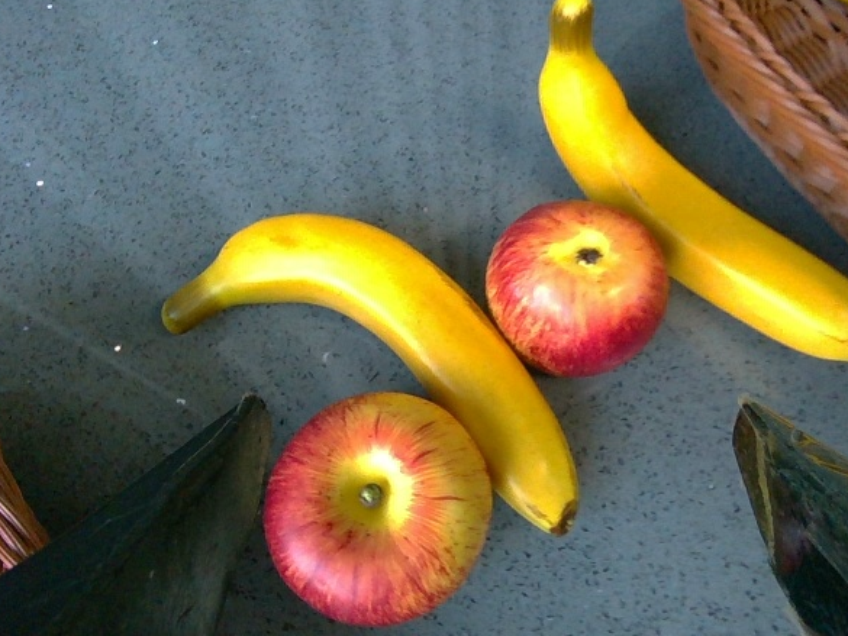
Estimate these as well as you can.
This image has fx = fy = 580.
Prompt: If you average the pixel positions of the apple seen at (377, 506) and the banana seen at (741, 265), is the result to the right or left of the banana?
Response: left

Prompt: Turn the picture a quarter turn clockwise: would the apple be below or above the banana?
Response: above

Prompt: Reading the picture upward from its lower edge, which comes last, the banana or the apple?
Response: the banana

